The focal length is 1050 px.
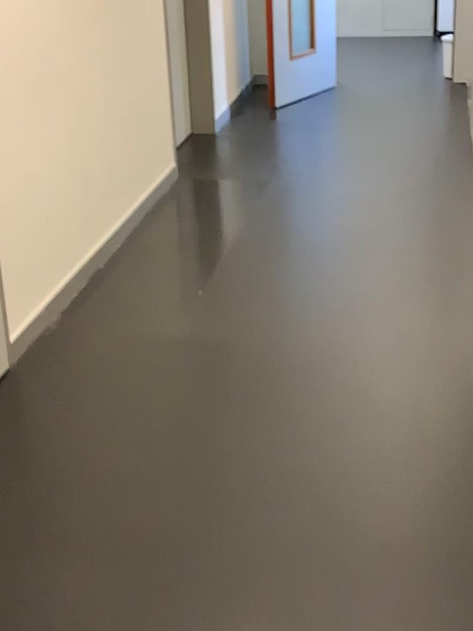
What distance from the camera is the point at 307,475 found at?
9.36 feet

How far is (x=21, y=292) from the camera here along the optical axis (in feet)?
12.3

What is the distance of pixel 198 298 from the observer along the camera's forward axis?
4.03 meters

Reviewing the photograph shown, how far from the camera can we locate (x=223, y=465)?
9.59 ft

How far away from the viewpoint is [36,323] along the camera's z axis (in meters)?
3.87

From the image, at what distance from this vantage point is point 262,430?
3.09 metres

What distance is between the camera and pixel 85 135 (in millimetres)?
4326

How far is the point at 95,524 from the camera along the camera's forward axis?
8.83 ft

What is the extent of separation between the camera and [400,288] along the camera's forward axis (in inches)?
159

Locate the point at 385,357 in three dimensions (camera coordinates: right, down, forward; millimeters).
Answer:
(500, 139, 3498)
